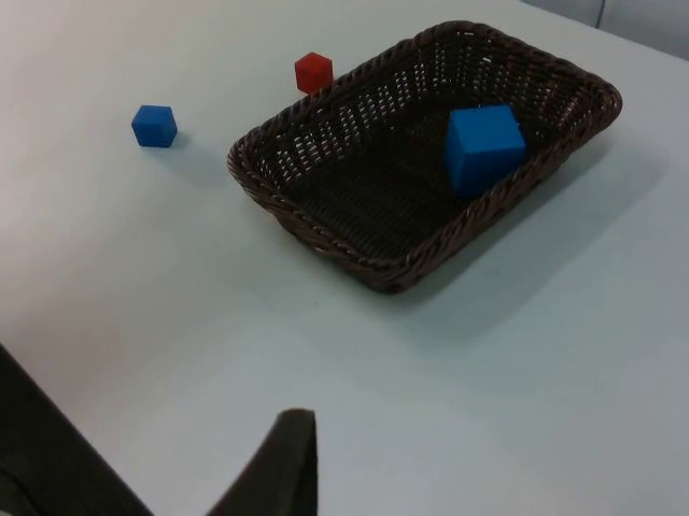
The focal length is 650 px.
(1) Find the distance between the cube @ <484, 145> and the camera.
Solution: Somewhere near 0.512 meters.
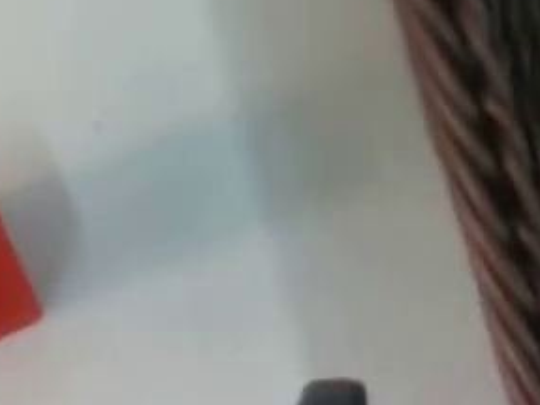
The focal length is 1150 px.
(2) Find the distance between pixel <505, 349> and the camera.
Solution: Somewhere near 0.210 meters.
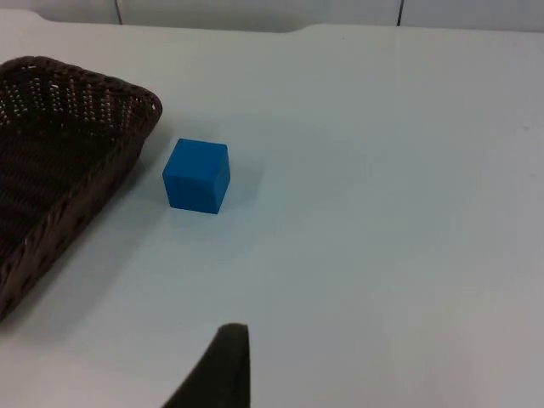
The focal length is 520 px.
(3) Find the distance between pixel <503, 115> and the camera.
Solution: Somewhere near 0.597 meters.
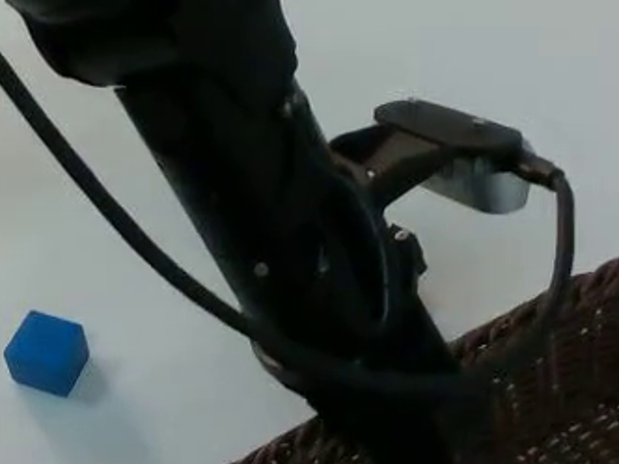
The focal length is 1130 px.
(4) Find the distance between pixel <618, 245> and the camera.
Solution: Somewhere near 0.630 meters.
